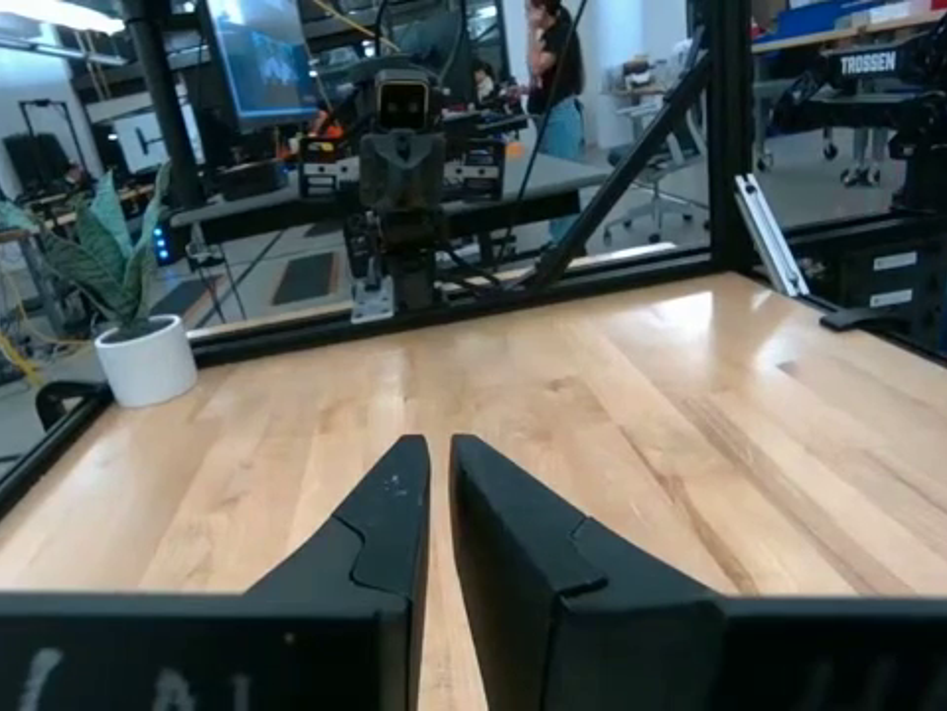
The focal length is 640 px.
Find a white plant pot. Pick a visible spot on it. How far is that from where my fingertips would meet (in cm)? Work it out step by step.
Where the fingertips would meet: pixel (439, 474), depth ≈ 11.0 cm
White plant pot: pixel (148, 364), depth ≈ 69.4 cm
Ahead = object depth − fingertip depth = 69.4 − 11.0 = 58.4 cm
Right of the fingertips ≈ -26.1 cm
Down from the fingertips ≈ -1.6 cm
Distance = √(ahead² + right² + down²) = √(58.4² + (-26.1)² + (-1.6)²) = 64.0 cm
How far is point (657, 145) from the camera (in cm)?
70.1
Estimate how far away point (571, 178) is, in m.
1.158
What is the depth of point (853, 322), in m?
0.540
